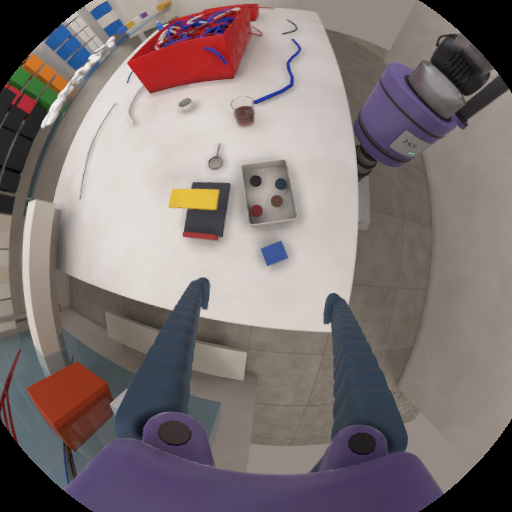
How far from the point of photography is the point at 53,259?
549 mm

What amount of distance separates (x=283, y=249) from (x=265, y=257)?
0.170 feet

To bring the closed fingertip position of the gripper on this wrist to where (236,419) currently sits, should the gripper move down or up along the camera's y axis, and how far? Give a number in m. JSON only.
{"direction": "down", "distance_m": 0.897}

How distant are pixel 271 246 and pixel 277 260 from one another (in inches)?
1.57

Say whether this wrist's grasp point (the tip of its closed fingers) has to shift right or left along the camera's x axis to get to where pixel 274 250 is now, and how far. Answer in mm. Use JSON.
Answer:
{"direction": "right", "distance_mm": 30}

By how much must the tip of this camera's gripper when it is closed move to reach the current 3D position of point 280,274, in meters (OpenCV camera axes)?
(0.049, -0.022, 0.208)

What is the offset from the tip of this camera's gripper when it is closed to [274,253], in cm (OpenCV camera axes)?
(3.0, -7.9, 18.3)

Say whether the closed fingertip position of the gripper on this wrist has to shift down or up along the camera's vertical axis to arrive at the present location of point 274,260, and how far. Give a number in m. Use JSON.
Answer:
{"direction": "up", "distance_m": 0.061}

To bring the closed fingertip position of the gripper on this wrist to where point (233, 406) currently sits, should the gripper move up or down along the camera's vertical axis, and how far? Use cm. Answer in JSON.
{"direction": "down", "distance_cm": 89.3}

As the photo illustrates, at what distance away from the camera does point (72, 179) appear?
1.867 ft

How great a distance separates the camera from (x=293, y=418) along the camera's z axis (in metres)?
1.261

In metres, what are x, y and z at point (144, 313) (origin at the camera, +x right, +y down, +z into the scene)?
(-0.979, 0.505, 1.346)

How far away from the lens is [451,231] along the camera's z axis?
0.920 meters

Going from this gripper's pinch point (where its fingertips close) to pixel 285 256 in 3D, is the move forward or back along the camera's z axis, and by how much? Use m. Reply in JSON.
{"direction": "forward", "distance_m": 0.182}

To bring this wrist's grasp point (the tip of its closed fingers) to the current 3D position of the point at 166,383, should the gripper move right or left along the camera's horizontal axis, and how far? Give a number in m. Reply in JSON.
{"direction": "left", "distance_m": 0.054}

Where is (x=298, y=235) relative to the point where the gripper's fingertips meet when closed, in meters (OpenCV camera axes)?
(0.100, -0.130, 0.205)

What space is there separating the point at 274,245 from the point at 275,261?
4.2 centimetres

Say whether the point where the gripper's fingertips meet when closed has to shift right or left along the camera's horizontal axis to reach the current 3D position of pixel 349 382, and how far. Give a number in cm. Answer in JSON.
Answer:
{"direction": "right", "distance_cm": 2.7}

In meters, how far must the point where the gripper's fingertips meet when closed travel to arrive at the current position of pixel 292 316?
0.245

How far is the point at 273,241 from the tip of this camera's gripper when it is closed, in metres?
0.240
